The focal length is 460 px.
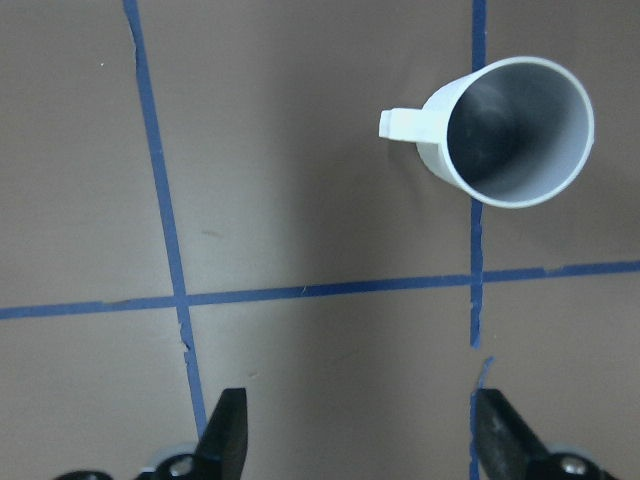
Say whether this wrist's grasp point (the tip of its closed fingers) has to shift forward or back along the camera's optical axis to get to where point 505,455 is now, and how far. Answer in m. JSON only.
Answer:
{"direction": "back", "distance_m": 0.035}

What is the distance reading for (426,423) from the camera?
1.336ft

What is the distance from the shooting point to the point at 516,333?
1.265 feet

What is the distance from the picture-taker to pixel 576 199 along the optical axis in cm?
35.7

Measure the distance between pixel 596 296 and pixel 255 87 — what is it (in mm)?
316

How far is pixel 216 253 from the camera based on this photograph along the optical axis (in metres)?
0.366

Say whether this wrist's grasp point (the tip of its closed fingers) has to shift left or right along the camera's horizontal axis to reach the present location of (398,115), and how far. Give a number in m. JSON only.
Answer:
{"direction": "right", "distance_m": 0.031}

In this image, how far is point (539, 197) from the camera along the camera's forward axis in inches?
10.09

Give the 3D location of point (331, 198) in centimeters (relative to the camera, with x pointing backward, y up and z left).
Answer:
(-35.5, 3.3, -0.7)

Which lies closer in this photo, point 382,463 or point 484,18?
point 484,18

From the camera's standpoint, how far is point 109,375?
0.392 metres

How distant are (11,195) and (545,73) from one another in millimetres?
377

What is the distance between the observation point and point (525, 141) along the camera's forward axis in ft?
1.070

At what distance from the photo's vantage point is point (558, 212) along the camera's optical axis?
1.180 ft

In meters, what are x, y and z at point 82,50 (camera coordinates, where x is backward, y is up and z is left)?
(-0.326, 0.135, 0.169)

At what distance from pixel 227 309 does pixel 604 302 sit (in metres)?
0.308

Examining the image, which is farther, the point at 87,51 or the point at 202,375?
the point at 202,375

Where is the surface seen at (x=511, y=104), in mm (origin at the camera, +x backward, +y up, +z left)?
(-330, 98, -134)

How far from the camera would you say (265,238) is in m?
0.363

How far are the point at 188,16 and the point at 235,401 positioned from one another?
0.282 meters

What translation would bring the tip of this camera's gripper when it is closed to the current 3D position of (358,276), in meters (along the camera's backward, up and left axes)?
(-0.211, 0.030, -0.016)

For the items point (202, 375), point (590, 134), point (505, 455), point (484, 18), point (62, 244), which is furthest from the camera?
point (202, 375)

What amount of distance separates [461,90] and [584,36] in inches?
5.88

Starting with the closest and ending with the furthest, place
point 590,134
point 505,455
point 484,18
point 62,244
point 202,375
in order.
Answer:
point 505,455, point 590,134, point 484,18, point 62,244, point 202,375

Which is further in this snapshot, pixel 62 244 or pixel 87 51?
pixel 62 244

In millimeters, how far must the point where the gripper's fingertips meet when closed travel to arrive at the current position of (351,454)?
288

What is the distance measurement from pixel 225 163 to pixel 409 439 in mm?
285
